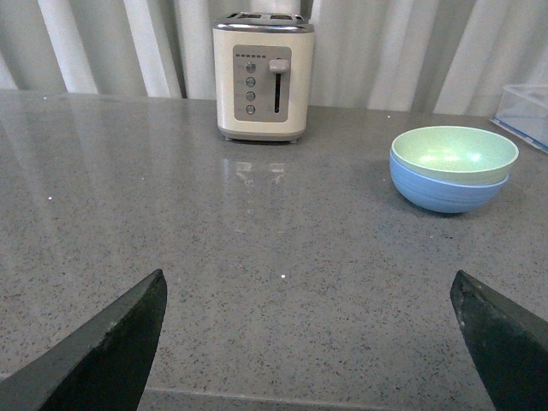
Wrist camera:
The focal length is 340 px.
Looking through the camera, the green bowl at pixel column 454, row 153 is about 460 millimeters away.
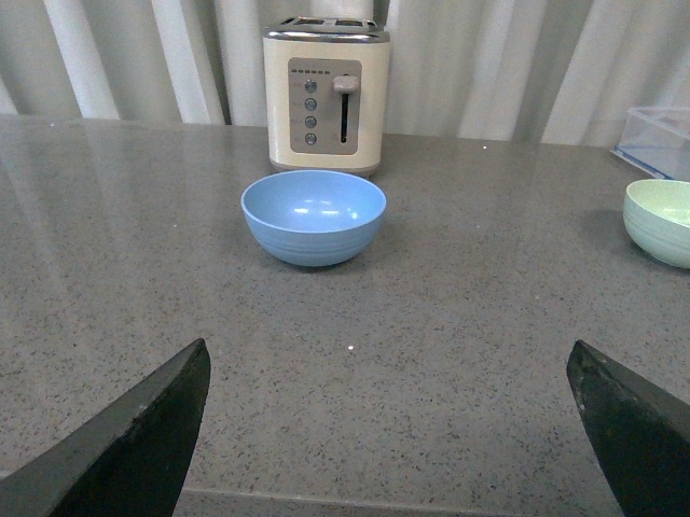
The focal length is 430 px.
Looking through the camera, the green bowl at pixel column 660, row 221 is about 407 millimeters away.
